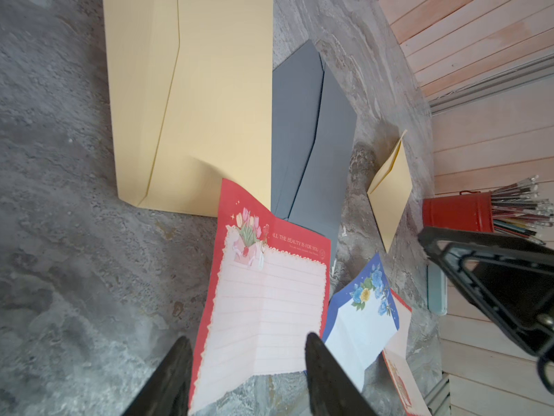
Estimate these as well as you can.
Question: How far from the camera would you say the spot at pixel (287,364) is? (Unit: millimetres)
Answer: 207 millimetres

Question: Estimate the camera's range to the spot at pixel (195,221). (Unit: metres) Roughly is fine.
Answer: 0.15 metres

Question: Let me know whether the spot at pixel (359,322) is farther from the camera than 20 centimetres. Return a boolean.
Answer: True

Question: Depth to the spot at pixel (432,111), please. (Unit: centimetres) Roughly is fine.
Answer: 79 centimetres

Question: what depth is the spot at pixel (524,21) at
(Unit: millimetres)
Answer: 562 millimetres

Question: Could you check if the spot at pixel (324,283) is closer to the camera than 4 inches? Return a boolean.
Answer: False

